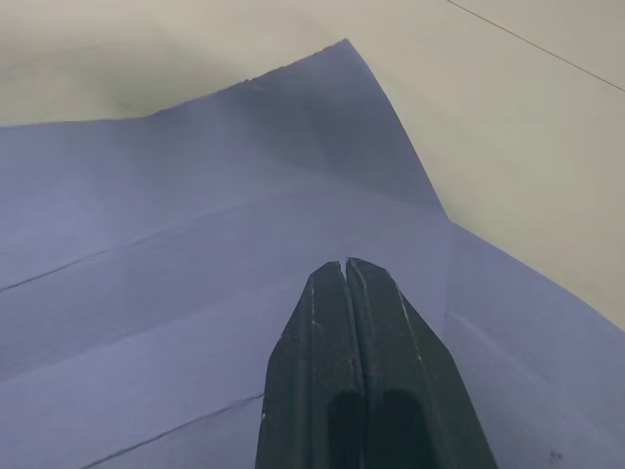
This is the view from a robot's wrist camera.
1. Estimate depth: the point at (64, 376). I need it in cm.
8.9 centimeters.
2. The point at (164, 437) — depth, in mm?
80 millimeters.
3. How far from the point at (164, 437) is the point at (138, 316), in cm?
3.1 centimeters.
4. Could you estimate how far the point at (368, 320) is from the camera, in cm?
6.1 centimeters.
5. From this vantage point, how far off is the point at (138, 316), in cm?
9.7 centimeters.
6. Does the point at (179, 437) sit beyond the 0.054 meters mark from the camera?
Yes.
